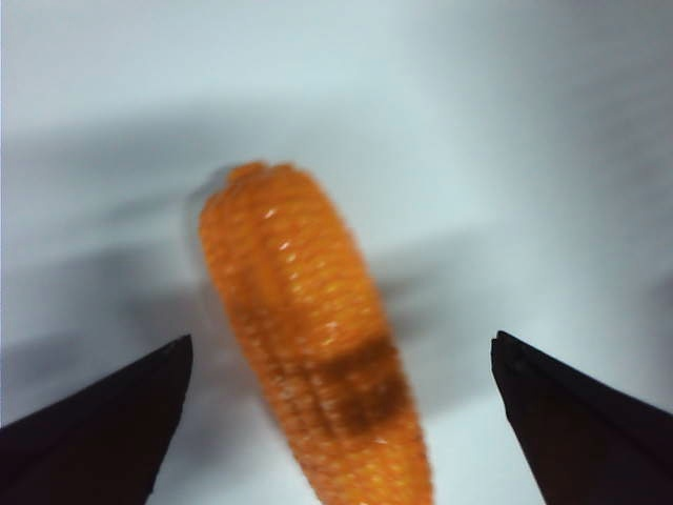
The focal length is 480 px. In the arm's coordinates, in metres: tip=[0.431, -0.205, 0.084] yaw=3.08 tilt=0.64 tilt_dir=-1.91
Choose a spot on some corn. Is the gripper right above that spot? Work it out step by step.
Corn: at (315, 336)
Going straight down, the gripper lands at: (330, 353)
Gap right in the image ≈ -0.005 m
Gap up in the image ≈ 0.006 m
Image right, in the arm's axes = (cos(yaw), sin(yaw)) = (cos(3.08), sin(3.08)) = (-0.998, 0.062)
Image up, in the arm's axes = (-sin(yaw), cos(yaw)) = (-0.062, -0.998)
Move = gap right · image right + gap up · image up = -0.005 · (-0.998, 0.062) + 0.006 · (-0.062, -0.998) = (0.005, -0.006) m
Target = tip + move = (0.431, -0.205) + (0.005, -0.006) = (0.436, -0.211) m
Length of the move = √(0.005² + (-0.006)²) = 0.008 m
Lined up (within 0.02 m)? 0.008 < 0.02, so yes
